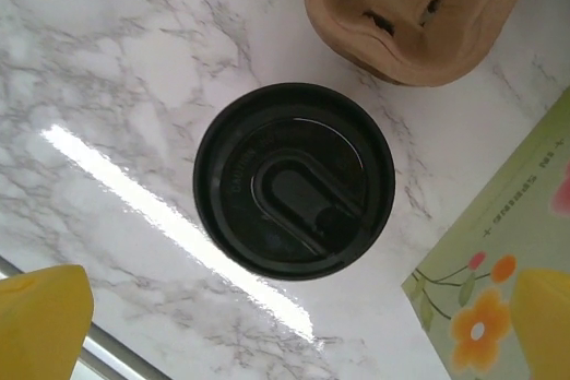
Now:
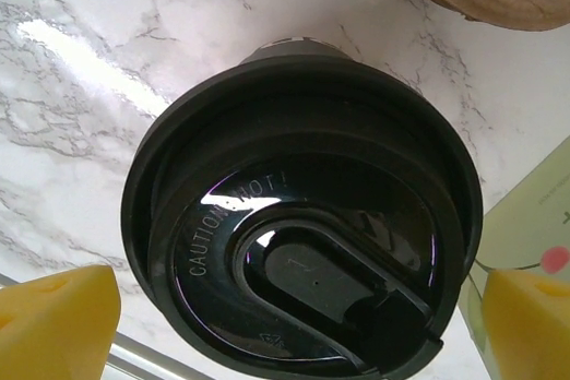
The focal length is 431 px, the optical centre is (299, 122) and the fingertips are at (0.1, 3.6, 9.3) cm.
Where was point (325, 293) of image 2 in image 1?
[305, 202]
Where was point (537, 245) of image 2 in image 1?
[467, 254]
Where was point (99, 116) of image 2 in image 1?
[151, 158]
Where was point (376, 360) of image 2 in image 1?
[333, 248]
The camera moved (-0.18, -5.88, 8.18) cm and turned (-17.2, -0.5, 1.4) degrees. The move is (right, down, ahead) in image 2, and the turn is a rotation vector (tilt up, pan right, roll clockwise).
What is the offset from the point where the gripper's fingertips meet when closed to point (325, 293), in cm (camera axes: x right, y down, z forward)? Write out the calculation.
In image 1: (305, 202)
Lens distortion: small
With the camera's turn undone = (305, 202) rotated by (17.2, 0.5, -1.4) degrees = (309, 71)
Disparity in y = 71 - 293 = -222 px
Pixels from centre = 71 - 122 = -51 px
Depth = (focal length * move down - pixels from centre * move ahead) / disparity = (431 * (-5.88) - (-51) * 8.18) / (-222) = (-2534.28 - (-417.18)) / (-222) = -2117.1 / (-222) = 9.5 cm
Right of the camera = (x - centre x) * depth / focal length = (325 - 299) * 9.5 / 431 = 0.6 cm
Down from the camera = (y - centre y) * depth / focal length = (293 - 122) * 9.5 / 431 = 3.8 cm
From the fingertips = (right, down, depth) - fingertips = (0.6, 3.8, 9.5) - (0.1, 3.6, 9.3) = (0.5, 0.2, 0.2) cm
Between the fingers? yes
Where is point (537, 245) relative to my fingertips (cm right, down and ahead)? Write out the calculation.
In image 1: (467, 254)
Lens distortion: small
With the camera's turn undone = (467, 254) rotated by (17.2, 0.5, -1.4) degrees = (466, 117)
Disparity in y = 117 - 245 = -128 px
Pixels from centre = 117 - 122 = -5 px
Depth = (focal length * move down - pixels from centre * move ahead) / disparity = (431 * (-5.88) - (-5) * 8.18) / (-128) = (-2534.28 - (-40.9)) / (-128) = -2493.38 / (-128) = 19.5 cm
Right of the camera = (x - centre x) * depth / focal length = (537 - 299) * 19.5 / 431 = 10.8 cm
Down from the camera = (y - centre y) * depth / focal length = (245 - 122) * 19.5 / 431 = 5.6 cm
From the fingertips = (right, down, depth) - fingertips = (10.8, 5.6, 19.5) - (0.1, 3.6, 9.3) = (10.7, 2.0, 10.2) cm
Between the fingers? no
